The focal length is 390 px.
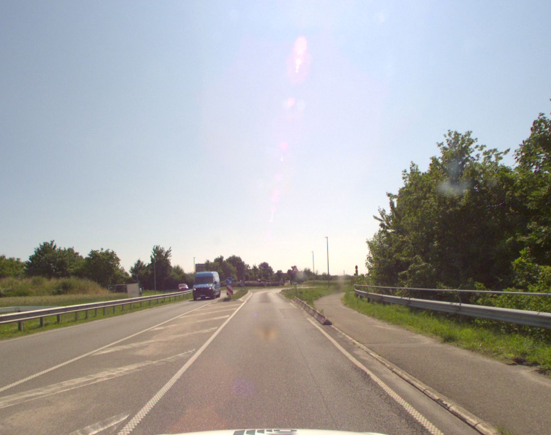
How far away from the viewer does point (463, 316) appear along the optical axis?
10.9 metres

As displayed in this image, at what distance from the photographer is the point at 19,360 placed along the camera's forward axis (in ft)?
24.1

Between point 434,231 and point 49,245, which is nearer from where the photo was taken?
point 434,231

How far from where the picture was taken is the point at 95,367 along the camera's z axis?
6647mm

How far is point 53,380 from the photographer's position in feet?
18.8

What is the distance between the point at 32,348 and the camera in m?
8.84

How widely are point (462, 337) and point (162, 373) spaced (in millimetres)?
6754

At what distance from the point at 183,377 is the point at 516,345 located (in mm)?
6272

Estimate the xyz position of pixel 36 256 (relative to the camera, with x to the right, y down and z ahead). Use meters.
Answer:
(-42.81, 6.90, 67.90)

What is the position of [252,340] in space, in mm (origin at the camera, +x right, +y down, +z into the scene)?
(-594, 3103, 9613)

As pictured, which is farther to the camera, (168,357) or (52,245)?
(52,245)

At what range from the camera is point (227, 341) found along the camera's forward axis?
958cm

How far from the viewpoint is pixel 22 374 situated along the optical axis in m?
6.14

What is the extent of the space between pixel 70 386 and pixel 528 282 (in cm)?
1054

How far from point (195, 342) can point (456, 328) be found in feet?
22.4

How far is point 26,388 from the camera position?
531cm

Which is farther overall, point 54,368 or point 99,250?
point 99,250

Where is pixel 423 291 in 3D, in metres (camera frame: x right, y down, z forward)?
(6.08, 3.07, 16.19)

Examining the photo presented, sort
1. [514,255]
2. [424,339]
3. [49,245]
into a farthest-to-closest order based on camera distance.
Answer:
[49,245] → [514,255] → [424,339]

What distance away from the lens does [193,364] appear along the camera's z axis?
6.86 meters

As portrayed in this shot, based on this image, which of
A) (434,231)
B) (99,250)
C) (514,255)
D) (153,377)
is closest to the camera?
(153,377)

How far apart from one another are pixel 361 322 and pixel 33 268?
6915 centimetres

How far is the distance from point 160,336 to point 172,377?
5.09m
